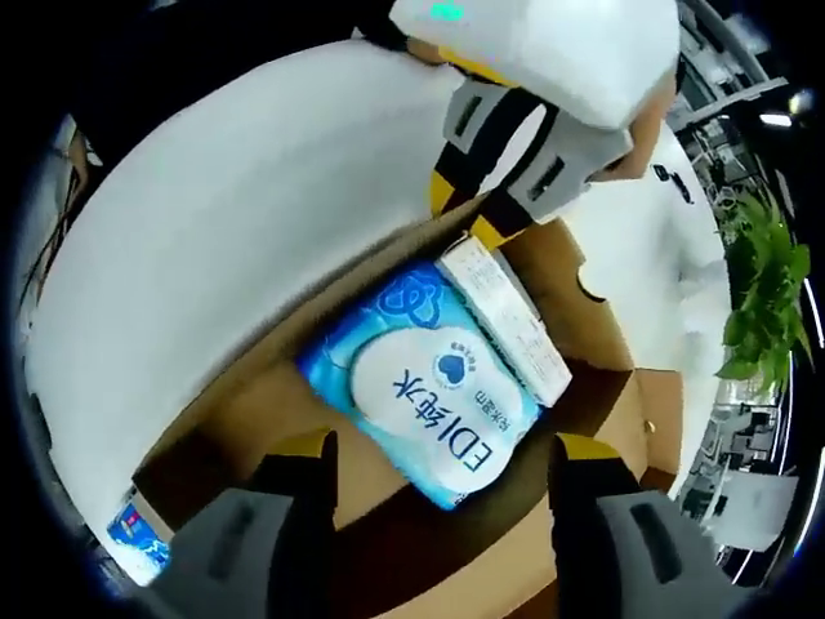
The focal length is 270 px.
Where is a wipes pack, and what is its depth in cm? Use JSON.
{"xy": [407, 364], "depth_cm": 13.5}
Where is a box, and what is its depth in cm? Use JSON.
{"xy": [405, 538], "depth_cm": 14.3}
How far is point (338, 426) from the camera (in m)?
0.177
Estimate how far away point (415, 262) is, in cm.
15.4
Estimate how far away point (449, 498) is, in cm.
14.2
